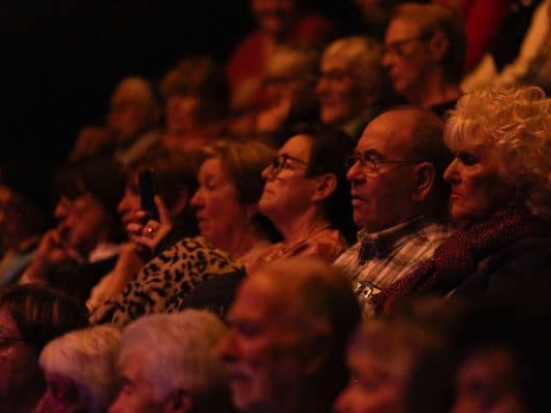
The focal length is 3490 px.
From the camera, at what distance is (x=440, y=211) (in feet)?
34.0

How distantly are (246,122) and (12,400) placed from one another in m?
5.98

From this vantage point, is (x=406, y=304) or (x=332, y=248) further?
(x=332, y=248)

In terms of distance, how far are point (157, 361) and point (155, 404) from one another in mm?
102

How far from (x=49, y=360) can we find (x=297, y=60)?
6329 millimetres

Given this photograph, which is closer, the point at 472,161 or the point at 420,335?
the point at 420,335

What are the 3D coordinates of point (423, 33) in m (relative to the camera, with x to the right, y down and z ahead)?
(0.55, -0.65, 13.08)

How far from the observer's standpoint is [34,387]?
9.98 m

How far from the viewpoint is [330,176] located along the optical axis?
11.2 metres

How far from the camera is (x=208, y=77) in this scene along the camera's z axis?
15.9 meters

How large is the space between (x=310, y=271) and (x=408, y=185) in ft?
8.04

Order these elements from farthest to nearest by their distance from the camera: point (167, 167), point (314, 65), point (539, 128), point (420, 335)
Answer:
point (314, 65)
point (167, 167)
point (539, 128)
point (420, 335)

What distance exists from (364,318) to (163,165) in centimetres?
335

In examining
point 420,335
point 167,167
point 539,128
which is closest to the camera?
point 420,335

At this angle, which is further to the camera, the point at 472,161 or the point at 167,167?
the point at 167,167

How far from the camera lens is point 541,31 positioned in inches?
524

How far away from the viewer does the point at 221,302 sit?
381 inches

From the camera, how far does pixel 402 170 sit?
10178mm

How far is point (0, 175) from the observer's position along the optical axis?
14.4m

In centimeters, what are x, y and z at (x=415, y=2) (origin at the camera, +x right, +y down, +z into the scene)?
(57, -83, 1419)

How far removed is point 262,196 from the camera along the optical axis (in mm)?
11619

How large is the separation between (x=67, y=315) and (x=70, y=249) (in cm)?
343

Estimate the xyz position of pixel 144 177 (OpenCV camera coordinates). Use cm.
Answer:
(-44, -10, 1176)
